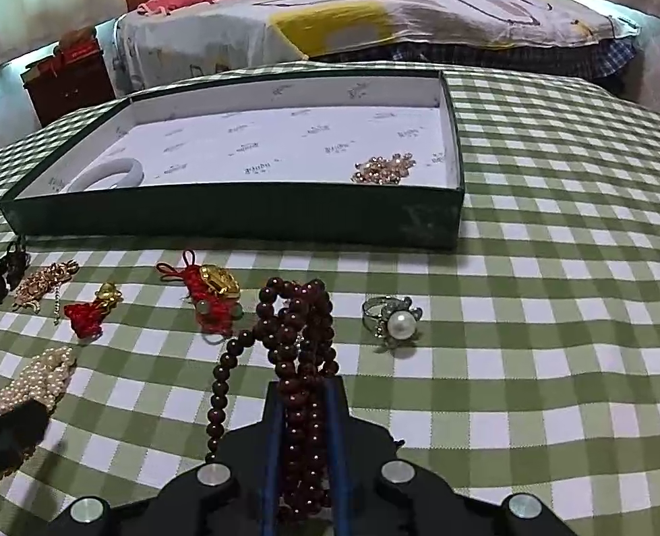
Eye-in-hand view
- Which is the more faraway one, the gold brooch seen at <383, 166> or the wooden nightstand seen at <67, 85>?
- The wooden nightstand.
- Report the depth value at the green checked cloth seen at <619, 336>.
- 15.1 centimetres.
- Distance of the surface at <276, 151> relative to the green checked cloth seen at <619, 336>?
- 25.7 centimetres.
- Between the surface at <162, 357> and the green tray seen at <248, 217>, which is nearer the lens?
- The surface at <162, 357>.
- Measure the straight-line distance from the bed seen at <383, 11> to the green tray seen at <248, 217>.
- 60.1 centimetres.
